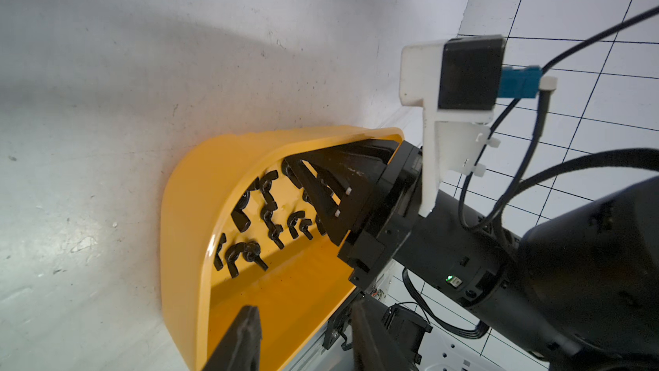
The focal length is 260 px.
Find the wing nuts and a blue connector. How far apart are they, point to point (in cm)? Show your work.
Wing nuts: at (245, 252), depth: about 21.6 cm
Blue connector: at (522, 82), depth: about 12.2 cm
Gap across the image: about 17.8 cm
Depth gap = 21.6 - 12.2 = 9.4 cm
Distance = sqrt(gap across the image^2 + depth gap^2) = sqrt(17.8^2 + 9.4^2) = 20.1 cm
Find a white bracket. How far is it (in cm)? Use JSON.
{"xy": [424, 98], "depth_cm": 13.6}
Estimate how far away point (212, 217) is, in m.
0.112
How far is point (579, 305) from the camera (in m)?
0.130
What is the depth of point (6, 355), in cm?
11.9
